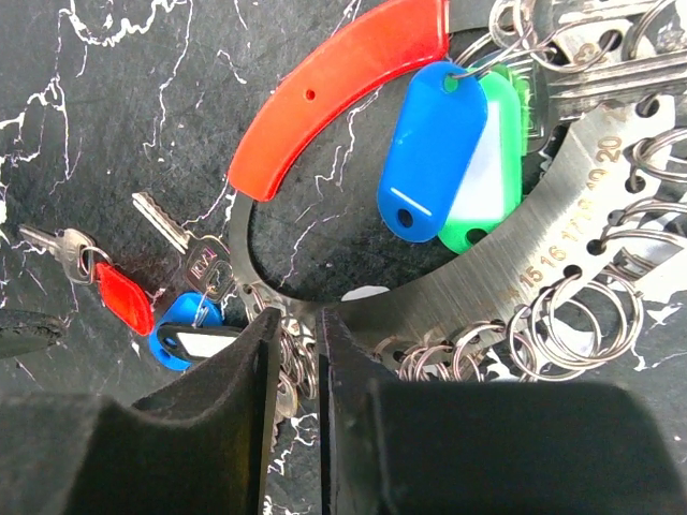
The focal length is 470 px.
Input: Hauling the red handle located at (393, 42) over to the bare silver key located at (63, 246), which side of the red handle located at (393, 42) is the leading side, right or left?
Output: left
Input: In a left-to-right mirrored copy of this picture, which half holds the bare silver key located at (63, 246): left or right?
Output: right
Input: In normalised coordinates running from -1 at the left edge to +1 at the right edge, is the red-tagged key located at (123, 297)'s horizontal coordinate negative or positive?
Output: negative
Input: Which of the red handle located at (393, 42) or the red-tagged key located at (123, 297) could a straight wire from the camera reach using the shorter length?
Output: the red handle
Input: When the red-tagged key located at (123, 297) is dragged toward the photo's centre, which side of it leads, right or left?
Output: right
